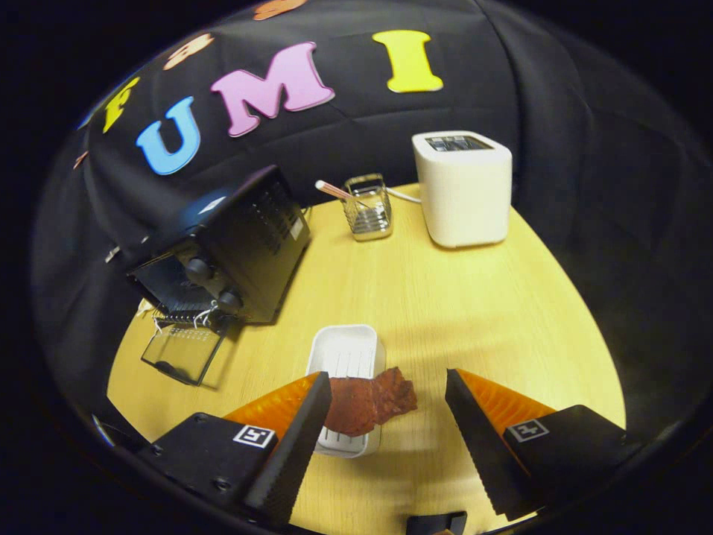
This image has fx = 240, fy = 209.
Operator: distance the wooden table at column 466, row 313 and the little white tray at column 343, row 352
a: 23.5 cm
b: 14.8 cm
Robot: b: 14.8 cm
Operator: From where this photo was taken, how far away is the little white tray at column 343, row 352?
a: 36.8 cm
b: 25.3 cm
Robot: b: 25.3 cm
Operator: Say how far the black toaster oven at column 226, row 245 is from the spot at column 296, row 206.
a: 21.2 cm
b: 13.4 cm
c: 5.3 cm
d: 8.4 cm
Robot: a: 21.2 cm
Operator: Estimate depth: the wooden table at column 466, row 313.
a: 47.8 cm
b: 25.6 cm
c: 89.2 cm
Robot: b: 25.6 cm
Operator: What is the depth value of the white toaster at column 464, row 190?
a: 28.2 cm
b: 62.0 cm
Robot: a: 28.2 cm
Operator: So how far away from us is the spot at column 495, row 265 in this picture?
a: 55.3 cm
b: 29.7 cm
c: 103.0 cm
Robot: b: 29.7 cm
Operator: Checking: how far is the white toaster at column 464, row 190 from the spot at column 422, row 372?
a: 25.8 cm
b: 55.5 cm
c: 119.5 cm
d: 257.4 cm
Robot: a: 25.8 cm
Operator: Is the black toaster oven at column 226, row 245 out past 20 cm from the camera?
a: Yes
b: No
Robot: a: Yes
